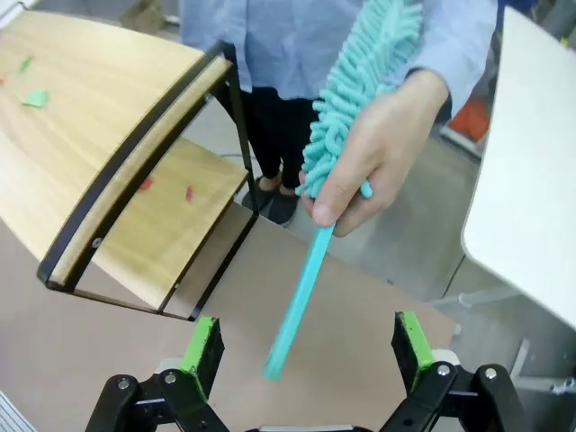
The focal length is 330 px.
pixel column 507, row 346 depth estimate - 1143 mm
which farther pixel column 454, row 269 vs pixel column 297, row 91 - pixel column 454, row 269
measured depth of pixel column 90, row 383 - 472 mm
